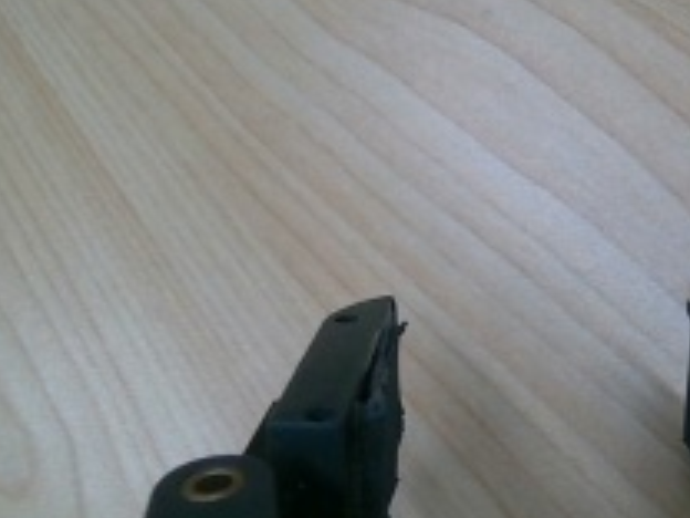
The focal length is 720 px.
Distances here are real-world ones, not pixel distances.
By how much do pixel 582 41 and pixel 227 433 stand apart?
0.338 ft

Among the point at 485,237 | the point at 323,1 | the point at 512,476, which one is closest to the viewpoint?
the point at 512,476

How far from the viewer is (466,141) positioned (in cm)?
14.1

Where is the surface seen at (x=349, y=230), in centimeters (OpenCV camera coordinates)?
(0.2, -0.5, 13.8)

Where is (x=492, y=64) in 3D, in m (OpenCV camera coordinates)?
(0.031, -0.040, 0.148)

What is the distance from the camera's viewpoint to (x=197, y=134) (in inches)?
6.23

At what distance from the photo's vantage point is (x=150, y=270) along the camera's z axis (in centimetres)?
14.6

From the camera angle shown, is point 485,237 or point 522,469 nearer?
point 522,469

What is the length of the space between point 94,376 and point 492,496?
7.4 cm

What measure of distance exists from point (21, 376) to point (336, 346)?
0.081 m

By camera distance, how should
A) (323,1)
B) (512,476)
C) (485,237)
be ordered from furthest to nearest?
(323,1) > (485,237) > (512,476)

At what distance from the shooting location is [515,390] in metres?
0.116

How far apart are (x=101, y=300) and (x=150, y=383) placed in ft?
0.069

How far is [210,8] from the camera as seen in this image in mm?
174

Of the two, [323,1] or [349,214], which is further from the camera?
[323,1]

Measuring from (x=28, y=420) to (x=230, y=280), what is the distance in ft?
0.137

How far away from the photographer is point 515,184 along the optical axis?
134mm

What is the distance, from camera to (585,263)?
0.123 m

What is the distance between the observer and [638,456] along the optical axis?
10.6 centimetres

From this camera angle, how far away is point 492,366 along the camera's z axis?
0.119 meters

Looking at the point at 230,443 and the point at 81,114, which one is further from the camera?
the point at 81,114

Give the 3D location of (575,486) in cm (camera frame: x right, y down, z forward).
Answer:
(3.6, 3.5, 10.6)

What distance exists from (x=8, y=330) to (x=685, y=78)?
0.454 ft
